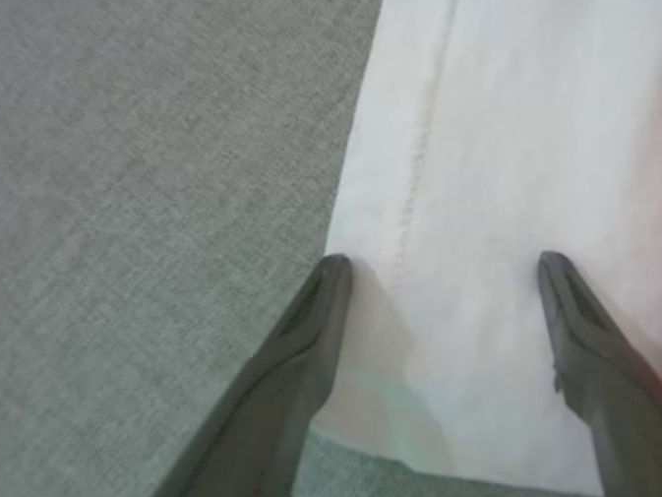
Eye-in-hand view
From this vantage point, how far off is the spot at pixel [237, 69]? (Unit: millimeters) around 126 mm
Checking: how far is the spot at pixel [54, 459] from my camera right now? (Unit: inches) around 5.0 in
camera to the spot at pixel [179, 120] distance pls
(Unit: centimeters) around 12.9 cm
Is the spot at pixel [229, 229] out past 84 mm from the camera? yep
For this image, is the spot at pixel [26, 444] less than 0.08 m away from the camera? nope
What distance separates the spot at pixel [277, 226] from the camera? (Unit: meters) around 0.116 m
